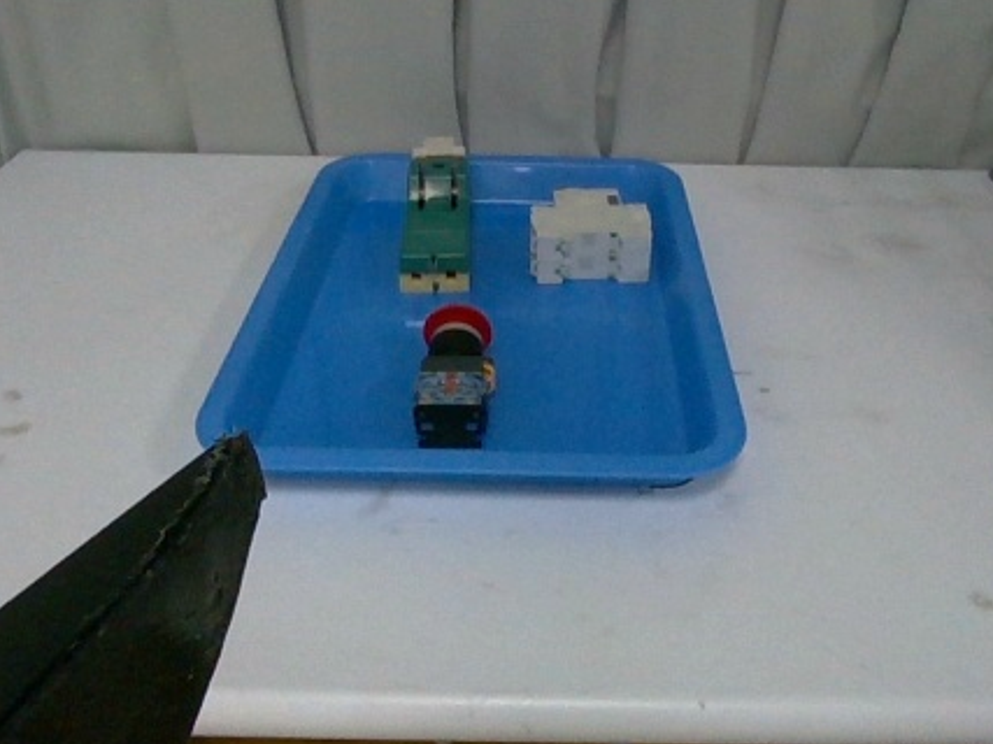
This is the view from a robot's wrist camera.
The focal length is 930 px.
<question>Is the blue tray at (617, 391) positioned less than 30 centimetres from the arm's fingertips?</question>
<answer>no</answer>
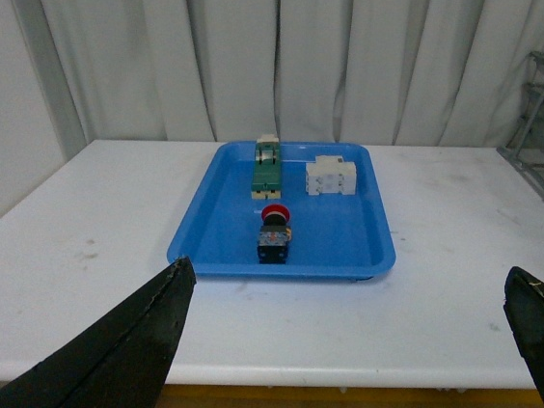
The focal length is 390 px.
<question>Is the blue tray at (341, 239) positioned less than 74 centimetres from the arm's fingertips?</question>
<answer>yes</answer>
